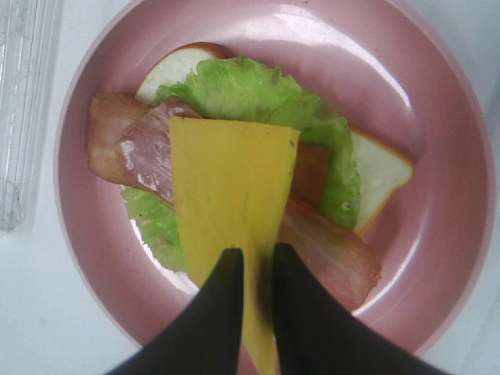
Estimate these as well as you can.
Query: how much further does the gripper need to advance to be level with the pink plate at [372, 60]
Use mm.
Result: 77 mm
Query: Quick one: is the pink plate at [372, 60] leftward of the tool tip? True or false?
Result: false
